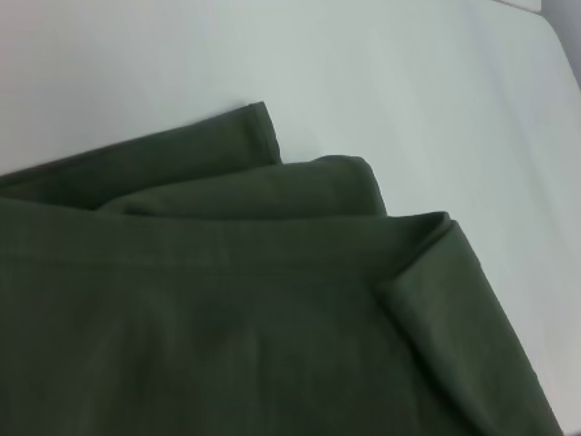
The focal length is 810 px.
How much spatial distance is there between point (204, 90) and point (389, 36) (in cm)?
20.4

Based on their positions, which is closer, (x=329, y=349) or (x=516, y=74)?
(x=329, y=349)

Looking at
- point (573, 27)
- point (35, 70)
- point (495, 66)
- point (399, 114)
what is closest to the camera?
point (35, 70)

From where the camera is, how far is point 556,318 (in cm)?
58.0

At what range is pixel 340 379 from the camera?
318 millimetres

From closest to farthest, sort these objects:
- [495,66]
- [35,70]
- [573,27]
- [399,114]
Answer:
1. [35,70]
2. [399,114]
3. [495,66]
4. [573,27]

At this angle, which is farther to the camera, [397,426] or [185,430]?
[397,426]

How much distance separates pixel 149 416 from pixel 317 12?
305mm

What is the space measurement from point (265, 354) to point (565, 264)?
39.8 cm

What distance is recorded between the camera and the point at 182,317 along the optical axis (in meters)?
0.274

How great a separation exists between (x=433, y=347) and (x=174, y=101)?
15.9 centimetres

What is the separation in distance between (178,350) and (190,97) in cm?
14.7

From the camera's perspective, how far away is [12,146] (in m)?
0.295

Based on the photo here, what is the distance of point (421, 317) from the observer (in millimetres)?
348

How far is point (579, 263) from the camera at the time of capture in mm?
644

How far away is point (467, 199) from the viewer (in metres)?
0.547

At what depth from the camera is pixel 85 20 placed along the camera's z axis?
1.131 ft

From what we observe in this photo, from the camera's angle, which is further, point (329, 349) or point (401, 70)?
point (401, 70)

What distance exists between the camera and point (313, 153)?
434 mm

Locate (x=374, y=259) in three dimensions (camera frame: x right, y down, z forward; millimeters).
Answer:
(36, 18, 351)

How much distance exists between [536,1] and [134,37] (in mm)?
552

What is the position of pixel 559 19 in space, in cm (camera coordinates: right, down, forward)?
(27.3, -20.3, 82.7)

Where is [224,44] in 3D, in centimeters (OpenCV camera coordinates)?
(-3.4, -8.9, 41.0)
